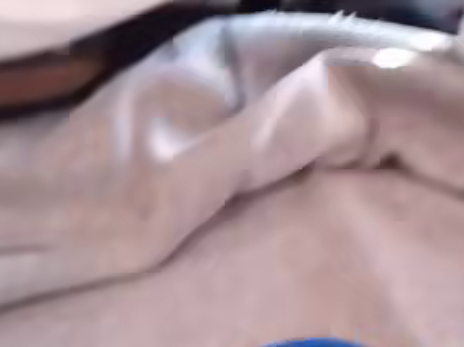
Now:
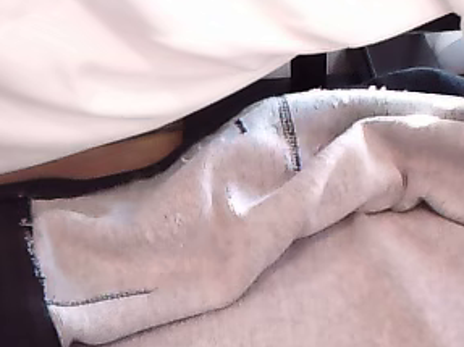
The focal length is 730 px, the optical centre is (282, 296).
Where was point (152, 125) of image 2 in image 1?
[52, 40]
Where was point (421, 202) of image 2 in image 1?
[391, 158]
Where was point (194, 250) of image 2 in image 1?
[107, 201]
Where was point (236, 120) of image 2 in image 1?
[167, 44]
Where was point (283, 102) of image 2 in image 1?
[227, 25]
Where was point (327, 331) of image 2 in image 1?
[268, 311]
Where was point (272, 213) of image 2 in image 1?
[205, 160]
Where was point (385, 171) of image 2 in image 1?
[348, 117]
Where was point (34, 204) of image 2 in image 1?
out of view
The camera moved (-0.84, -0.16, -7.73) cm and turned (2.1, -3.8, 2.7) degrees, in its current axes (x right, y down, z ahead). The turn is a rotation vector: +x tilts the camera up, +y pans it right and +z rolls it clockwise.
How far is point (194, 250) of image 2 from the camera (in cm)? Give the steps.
Match in image 1: (107, 201)
Lens distortion: small
Corrected for the turn = (107, 201) rotated by (-2.1, 3.8, -2.7) degrees = (154, 236)
Shift in x = 154 − 194 = -40 px
Pixels from centre = 154 − 282 = -128 px
Depth = (focal length × move right − pixels from centre × move ahead) ÷ shift = (730 × (-0.84) − (-128) × (-7.73)) ÷ (-40) = (-613.2 − 989.44) ÷ (-40) = -1602.64 ÷ (-40) = 40.1 cm
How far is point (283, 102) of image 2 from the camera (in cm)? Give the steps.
Match in image 1: (227, 25)
Lens distortion: small
Corrected for the turn = (227, 25) rotated by (-2.1, 3.8, -2.7) degrees = (264, 58)
Shift in y = 58 − 102 = -44 px
Pixels from centre = 58 − 296 = -238 px
Depth = (focal length × move down − pixels from centre × move ahead) ÷ shift = (730 × (-0.16) − (-238) × (-7.73)) ÷ (-44) = (-116.8 − 1839.74) ÷ (-44) = -1956.54 ÷ (-44) = 44.5 cm
